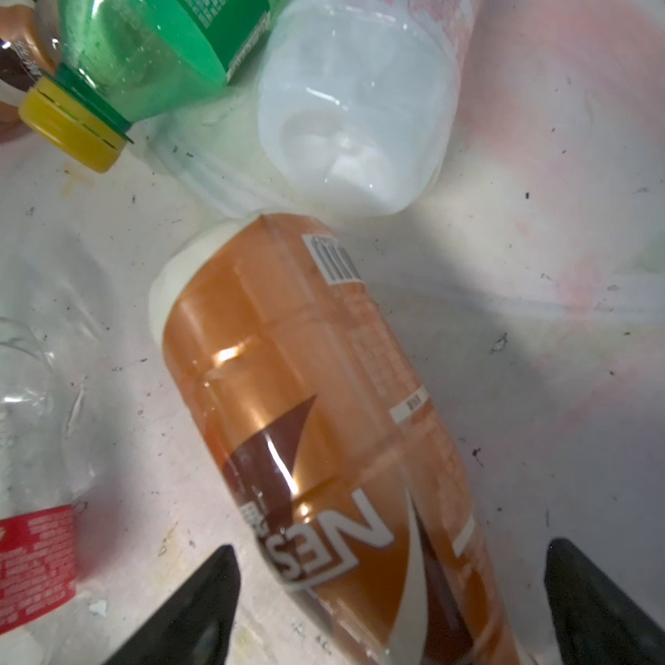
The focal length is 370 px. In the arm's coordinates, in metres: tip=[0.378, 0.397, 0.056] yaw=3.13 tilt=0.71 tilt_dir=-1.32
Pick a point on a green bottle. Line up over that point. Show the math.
Green bottle: at (152, 56)
Going straight down, the gripper lands at: (384, 562)
Error right in the picture: about -0.087 m
Error up in the picture: about 0.158 m
Picture right, in the arm's axes = (cos(yaw), sin(yaw)) = (cos(3.13), sin(3.13)) = (-1.000, 0.012)
Picture up, in the arm's axes = (-sin(yaw), cos(yaw)) = (-0.012, -1.000)
Move = error right * picture right + error up * picture up = -0.087 * (-1.000, 0.012) + 0.158 * (-0.012, -1.000) = (0.085, -0.159) m
Goal = tip + move = (0.378, 0.397) + (0.085, -0.159) = (0.463, 0.238) m
Length of the move = sqrt(0.085^2 + (-0.159)^2) = 0.180 m
Lined up before the move (within 0.02 m)? 0.180 >= 0.02, so no
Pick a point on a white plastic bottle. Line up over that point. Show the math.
White plastic bottle: at (366, 61)
Going straight down, the gripper lands at: (384, 562)
Error right in the picture: about 0.001 m
Error up in the picture: about 0.118 m
Picture right, in the arm's axes = (cos(yaw), sin(yaw)) = (cos(3.13), sin(3.13)) = (-1.000, 0.012)
Picture up, in the arm's axes = (-sin(yaw), cos(yaw)) = (-0.012, -1.000)
Move = error right * picture right + error up * picture up = 0.001 * (-1.000, 0.012) + 0.118 * (-0.012, -1.000) = (-0.002, -0.118) m
Goal = tip + move = (0.378, 0.397) + (-0.002, -0.118) = (0.376, 0.279) m
Length of the move = sqrt((-0.002)^2 + (-0.118)^2) = 0.118 m
Lined up before the move (within 0.02 m)? 0.118 >= 0.02, so no
